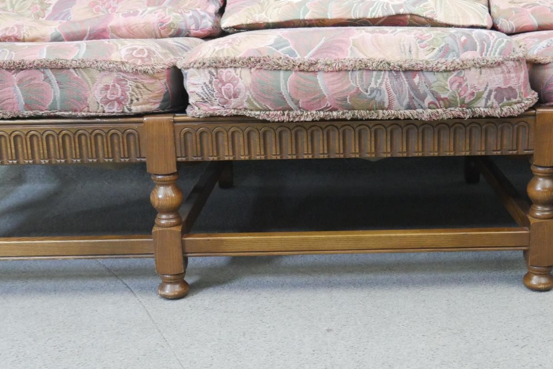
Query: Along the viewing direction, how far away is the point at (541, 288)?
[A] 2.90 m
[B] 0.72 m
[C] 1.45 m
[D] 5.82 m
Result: [C]
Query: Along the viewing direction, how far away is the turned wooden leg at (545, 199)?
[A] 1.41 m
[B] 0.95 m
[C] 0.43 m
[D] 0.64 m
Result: [A]
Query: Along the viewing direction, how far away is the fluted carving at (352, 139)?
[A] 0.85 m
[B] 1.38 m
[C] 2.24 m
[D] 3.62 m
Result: [B]
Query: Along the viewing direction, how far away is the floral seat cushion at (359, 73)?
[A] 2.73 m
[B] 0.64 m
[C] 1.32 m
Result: [C]
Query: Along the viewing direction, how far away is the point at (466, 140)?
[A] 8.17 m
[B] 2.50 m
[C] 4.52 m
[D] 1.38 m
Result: [D]
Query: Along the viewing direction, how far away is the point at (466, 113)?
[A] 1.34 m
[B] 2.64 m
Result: [A]
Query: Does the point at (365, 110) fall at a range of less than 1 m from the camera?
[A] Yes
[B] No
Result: [B]
